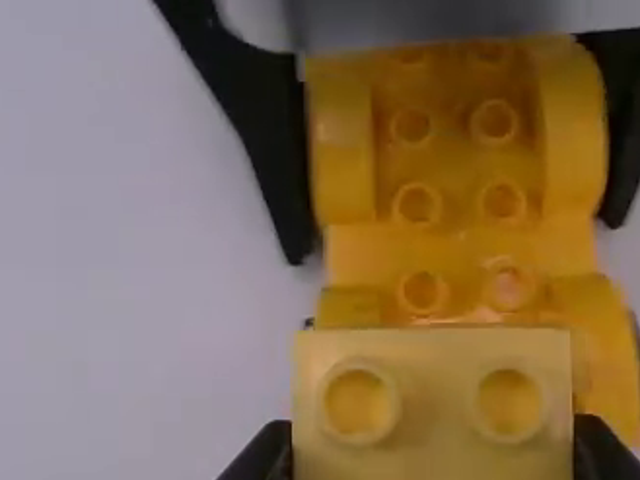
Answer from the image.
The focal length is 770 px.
<question>From the camera, how far is point (452, 449)? Use a full sentence.</question>
<answer>The image puts point (452, 449) at a depth of 89 mm.</answer>
<question>what depth is point (576, 121) at
Use a full sentence.</question>
<answer>Relative to the camera, point (576, 121) sits at a depth of 137 mm.</answer>
<question>For this image, is point (380, 298) less than 200 mm away from the camera? True or false?</question>
<answer>true</answer>
<question>What's the depth to point (216, 372)? Use a full sentence.</question>
<answer>Point (216, 372) is at a depth of 163 mm.</answer>
<question>70 mm — is point (430, 162) closer than that to the camera? True or false?</question>
<answer>false</answer>
<question>How far from the camera would you say point (592, 68) is? Use a full sentence.</question>
<answer>The z-distance from the camera to point (592, 68) is 139 mm.</answer>
